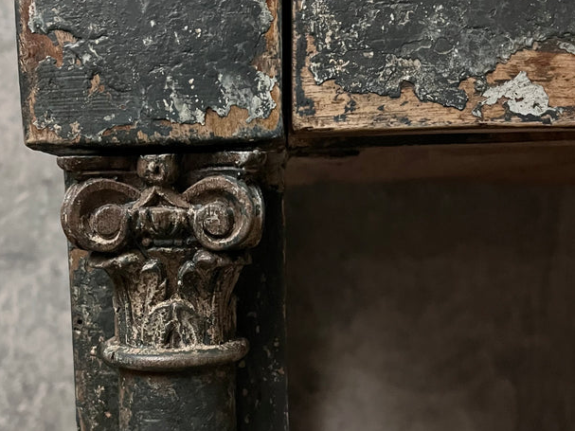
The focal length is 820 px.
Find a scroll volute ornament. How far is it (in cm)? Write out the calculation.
Position in the image: (168, 259)
Endpoints: (149, 156), (188, 367)
Size in pixels = √((188 − 149)² + (367 − 156)²) = 215 px
Physical size ≈ 10.0 cm
Distance from the camera = focal length × physical size / size in pixels = 820 × 10.0 / 215 = 38.1 cm
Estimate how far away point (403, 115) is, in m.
0.37
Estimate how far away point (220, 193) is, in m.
0.38
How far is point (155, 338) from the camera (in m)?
0.39
